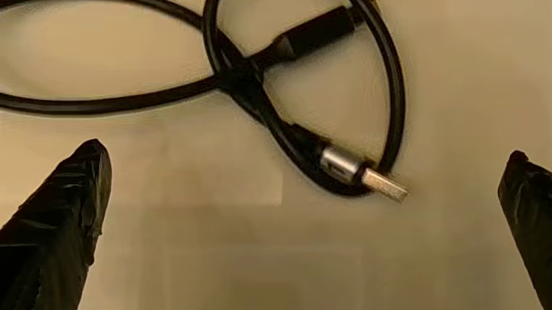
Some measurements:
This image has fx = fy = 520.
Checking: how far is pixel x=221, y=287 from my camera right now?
~6.0 inches

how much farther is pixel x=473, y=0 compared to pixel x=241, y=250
~1.2 inches

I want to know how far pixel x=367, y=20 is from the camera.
~6.7 inches

